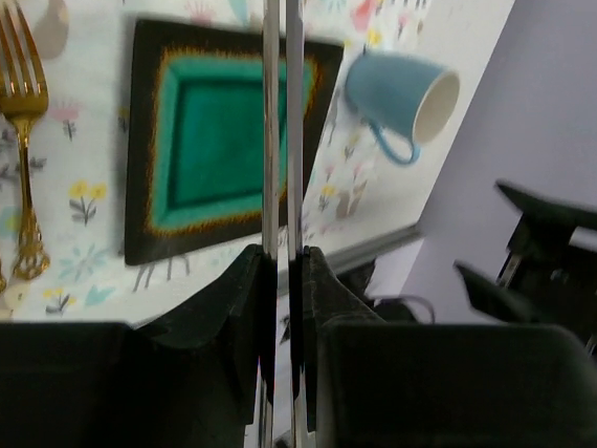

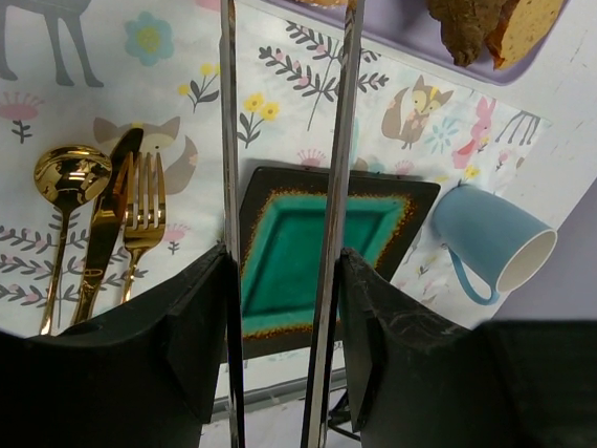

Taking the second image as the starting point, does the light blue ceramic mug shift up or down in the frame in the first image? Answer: up
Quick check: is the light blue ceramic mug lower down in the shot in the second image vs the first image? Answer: yes
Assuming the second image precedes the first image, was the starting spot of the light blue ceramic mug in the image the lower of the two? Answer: yes
